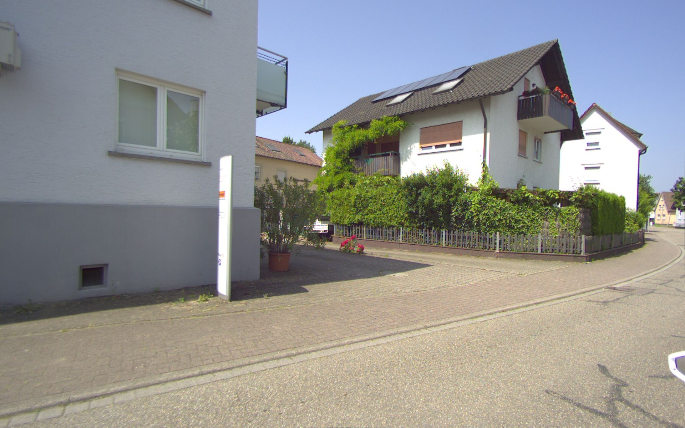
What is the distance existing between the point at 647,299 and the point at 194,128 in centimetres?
920

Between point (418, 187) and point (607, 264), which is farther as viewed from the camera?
point (418, 187)

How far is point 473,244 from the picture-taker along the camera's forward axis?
13775 millimetres

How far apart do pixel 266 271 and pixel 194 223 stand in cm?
226

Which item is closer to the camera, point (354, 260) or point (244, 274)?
point (244, 274)

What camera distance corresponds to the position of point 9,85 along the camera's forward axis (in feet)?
15.9

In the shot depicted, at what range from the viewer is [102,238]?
5548mm

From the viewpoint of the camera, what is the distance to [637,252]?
1576cm

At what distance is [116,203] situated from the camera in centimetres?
574

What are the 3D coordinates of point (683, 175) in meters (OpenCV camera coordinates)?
(68.13, -7.90, 70.75)

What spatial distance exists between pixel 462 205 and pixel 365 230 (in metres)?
5.34

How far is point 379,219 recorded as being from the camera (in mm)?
16875

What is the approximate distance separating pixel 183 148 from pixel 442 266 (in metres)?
7.13

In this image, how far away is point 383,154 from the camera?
78.7 feet

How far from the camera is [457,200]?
1402 centimetres

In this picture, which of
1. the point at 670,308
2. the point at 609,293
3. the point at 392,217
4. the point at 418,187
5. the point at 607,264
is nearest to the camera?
the point at 670,308

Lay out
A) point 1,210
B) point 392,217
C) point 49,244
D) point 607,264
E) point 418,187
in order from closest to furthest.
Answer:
point 1,210, point 49,244, point 607,264, point 418,187, point 392,217

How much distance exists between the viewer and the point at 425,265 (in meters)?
10.1

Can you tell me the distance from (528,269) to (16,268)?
10.9 metres

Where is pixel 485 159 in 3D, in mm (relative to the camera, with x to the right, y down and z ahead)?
(6429, -2523, 16047)

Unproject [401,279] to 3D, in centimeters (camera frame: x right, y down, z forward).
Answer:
(128, 138, 802)

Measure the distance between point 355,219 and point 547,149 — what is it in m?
13.3

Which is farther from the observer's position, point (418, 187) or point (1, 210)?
point (418, 187)
